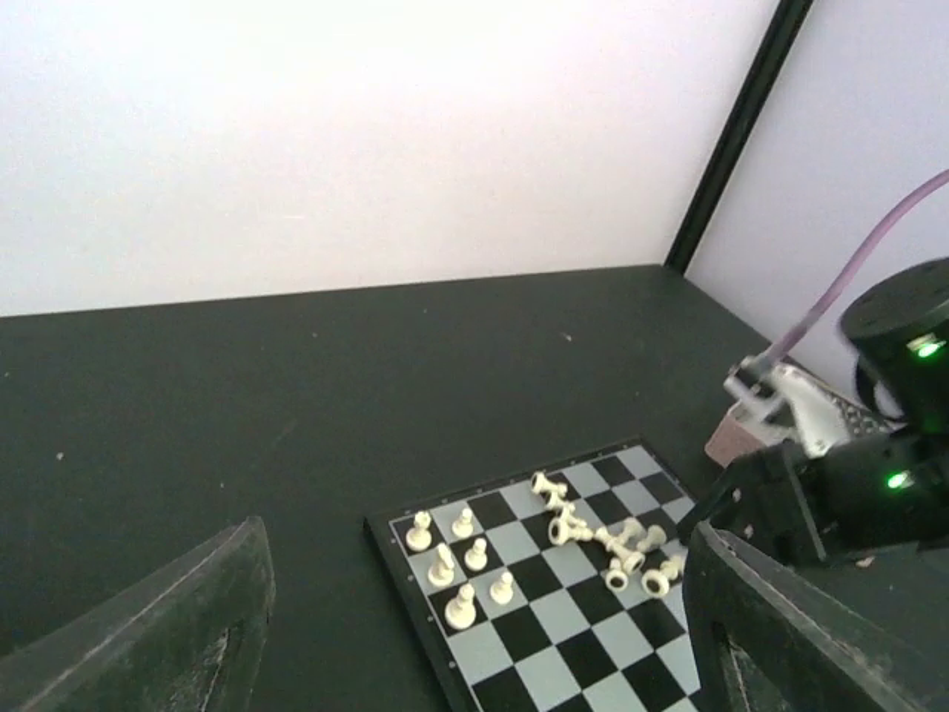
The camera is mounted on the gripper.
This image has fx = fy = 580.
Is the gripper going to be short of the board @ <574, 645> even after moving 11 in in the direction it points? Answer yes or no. No.
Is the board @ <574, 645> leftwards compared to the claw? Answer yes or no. No.
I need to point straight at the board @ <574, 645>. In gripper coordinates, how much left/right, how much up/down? 2.4 in right, 10.3 in down.
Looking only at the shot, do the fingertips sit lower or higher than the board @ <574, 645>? Higher.
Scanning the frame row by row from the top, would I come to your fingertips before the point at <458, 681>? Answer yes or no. Yes.
